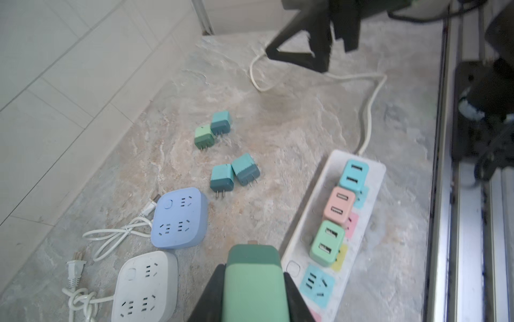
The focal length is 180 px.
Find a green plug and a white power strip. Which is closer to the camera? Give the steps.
Green plug: pixel (252, 281), depth ~ 7.2 cm
White power strip: pixel (369, 200), depth ~ 24.9 cm
Comparison: 7.2 < 24.9
Closer: green plug
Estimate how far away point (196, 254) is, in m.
0.314
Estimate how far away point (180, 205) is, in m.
0.332
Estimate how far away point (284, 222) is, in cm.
29.7
